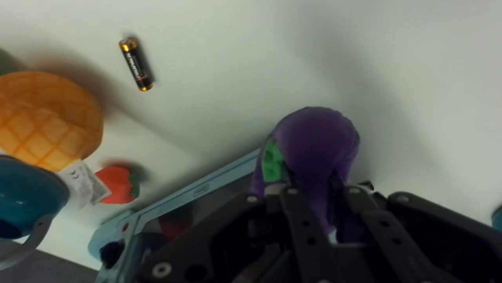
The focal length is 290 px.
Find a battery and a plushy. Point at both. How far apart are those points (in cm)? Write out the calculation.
Battery: at (135, 65), depth: about 25.7 cm
Plushy: at (319, 138), depth: about 15.7 cm
Offset in the image plane: about 15.6 cm
Depth offset = 25.7 - 15.7 = 10.0 cm
Total distance = sqrt(offset in the image plane^2 + depth offset^2) = sqrt(15.6^2 + 10.0^2) = 18.5 cm
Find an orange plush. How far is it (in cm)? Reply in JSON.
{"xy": [51, 118], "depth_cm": 23.9}
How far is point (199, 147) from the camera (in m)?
0.347
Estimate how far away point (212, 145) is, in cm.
34.2
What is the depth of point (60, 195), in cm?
41.1
